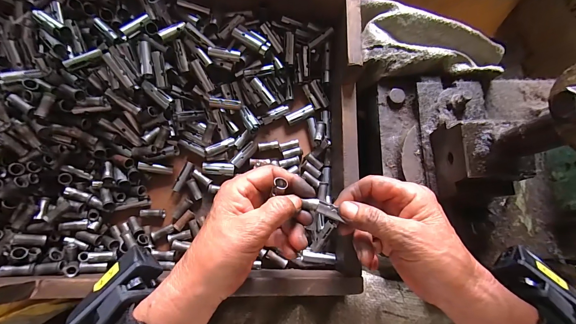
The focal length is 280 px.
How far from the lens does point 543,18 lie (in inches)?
20.67

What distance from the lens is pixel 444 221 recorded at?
0.221 metres

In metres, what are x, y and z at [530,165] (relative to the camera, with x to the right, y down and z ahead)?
(0.209, 0.003, 0.243)

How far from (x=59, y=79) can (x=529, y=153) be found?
440 millimetres

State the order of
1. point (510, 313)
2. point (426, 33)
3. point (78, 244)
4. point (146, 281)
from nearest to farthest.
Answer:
point (510, 313) < point (146, 281) < point (78, 244) < point (426, 33)

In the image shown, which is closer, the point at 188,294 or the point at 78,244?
the point at 188,294

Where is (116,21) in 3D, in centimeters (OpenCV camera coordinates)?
(-18.5, -15.1, 29.9)

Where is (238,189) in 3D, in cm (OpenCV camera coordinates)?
(-4.1, 2.3, 23.3)

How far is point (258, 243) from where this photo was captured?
8.32 inches

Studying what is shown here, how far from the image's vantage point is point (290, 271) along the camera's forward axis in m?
0.316

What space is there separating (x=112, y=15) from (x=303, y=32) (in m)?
0.216

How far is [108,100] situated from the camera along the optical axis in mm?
293

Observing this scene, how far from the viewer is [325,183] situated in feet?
1.083

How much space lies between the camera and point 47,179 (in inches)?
11.47

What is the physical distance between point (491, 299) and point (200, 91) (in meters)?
0.334

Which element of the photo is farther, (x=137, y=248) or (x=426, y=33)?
(x=426, y=33)

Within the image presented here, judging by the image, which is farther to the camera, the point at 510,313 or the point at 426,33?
the point at 426,33

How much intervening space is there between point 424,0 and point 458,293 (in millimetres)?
576

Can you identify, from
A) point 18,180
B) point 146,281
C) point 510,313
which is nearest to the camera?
point 510,313

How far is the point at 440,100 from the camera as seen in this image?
31.8 centimetres

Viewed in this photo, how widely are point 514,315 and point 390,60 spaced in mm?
267

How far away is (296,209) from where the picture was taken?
0.758 ft

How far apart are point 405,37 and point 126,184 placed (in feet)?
1.235
